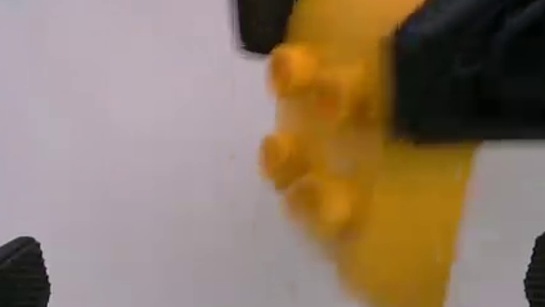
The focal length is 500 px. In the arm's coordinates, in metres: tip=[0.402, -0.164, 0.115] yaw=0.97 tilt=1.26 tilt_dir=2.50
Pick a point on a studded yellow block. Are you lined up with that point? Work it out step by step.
Studded yellow block: at (417, 207)
Where the gripper would land if lowered vertically: (288, 263)
Offset right in the picture ≈ 0.016 m
Offset up in the picture ≈ -0.002 m
Picture right, in the arm's axes = (cos(yaw), sin(yaw)) = (cos(0.97), sin(0.97)) = (0.565, 0.825)
Picture up, in the arm's axes = (-sin(yaw), cos(yaw)) = (-0.825, 0.565)
Move = offset right × picture right + offset up × picture up = 0.016 × (0.565, 0.825) + (-0.002) × (-0.825, 0.565) = (0.011, 0.012) m
New position = tip + move = (0.402, -0.164) + (0.011, 0.012) = (0.413, -0.152) m
Length of the move = √(0.011² + 0.012²) = 0.016 m
Lined up (within 0.02 m)? 0.016 < 0.02, so yes
